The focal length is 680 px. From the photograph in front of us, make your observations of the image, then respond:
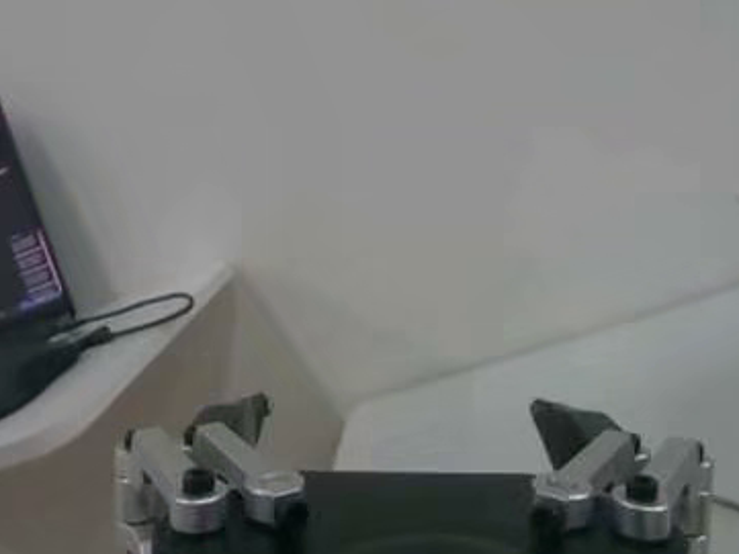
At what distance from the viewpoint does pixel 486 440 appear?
617 mm

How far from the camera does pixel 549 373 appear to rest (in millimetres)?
673

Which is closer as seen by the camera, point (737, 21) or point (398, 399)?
point (737, 21)

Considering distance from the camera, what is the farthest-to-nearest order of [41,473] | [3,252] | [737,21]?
[41,473]
[3,252]
[737,21]

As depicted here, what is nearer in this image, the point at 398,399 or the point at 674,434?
the point at 674,434

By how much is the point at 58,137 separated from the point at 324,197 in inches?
12.04

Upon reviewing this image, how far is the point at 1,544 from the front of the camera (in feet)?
3.11

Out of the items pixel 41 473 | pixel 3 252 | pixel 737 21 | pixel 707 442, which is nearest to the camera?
pixel 707 442

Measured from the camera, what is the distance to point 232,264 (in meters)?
0.76

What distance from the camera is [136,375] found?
0.52m

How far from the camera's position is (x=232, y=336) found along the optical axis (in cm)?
78.6

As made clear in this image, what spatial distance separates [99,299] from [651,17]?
66.6 cm

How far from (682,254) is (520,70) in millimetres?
247

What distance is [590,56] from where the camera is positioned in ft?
2.06

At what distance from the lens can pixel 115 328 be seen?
0.63 m

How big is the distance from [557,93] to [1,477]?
2.809 ft

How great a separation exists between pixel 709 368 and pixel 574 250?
0.18 metres

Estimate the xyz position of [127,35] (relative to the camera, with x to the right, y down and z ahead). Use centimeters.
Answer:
(-25.3, -25.2, 69.2)

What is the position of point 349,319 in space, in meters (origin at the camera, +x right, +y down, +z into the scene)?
(-0.023, 0.047, 0.755)

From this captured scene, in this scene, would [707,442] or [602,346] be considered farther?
[602,346]

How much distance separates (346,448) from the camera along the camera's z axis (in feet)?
2.30

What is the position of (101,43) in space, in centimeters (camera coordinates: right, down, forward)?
(-28.3, -24.6, 69.9)

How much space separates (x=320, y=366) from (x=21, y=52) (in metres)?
0.47
